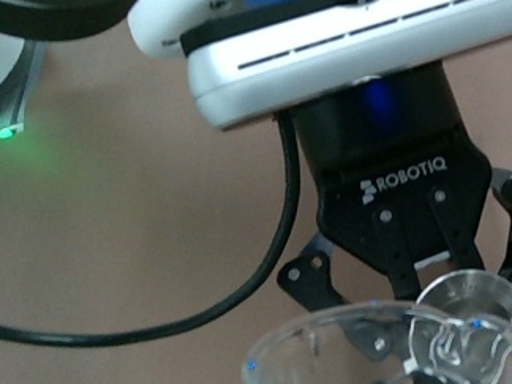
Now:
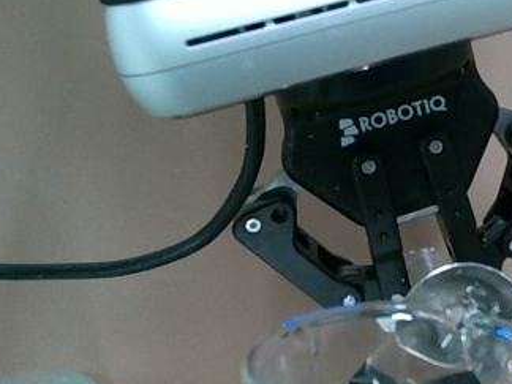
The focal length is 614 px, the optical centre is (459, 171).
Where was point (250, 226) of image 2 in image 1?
moved
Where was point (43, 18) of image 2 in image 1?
[81, 221]
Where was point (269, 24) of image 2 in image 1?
moved
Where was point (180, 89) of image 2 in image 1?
moved
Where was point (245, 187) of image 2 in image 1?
moved
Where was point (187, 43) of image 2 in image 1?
moved
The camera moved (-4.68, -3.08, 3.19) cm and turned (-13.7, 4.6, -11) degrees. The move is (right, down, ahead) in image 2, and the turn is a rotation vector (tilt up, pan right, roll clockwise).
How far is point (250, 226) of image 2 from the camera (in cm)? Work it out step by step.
Match in image 1: it moved, so can't triangulate
Depth ≈ 18.4 cm
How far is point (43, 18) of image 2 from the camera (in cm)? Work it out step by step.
Match in image 1: (81, 221)
Lens distortion: too large to triangulate
Depth ≈ 47.0 cm
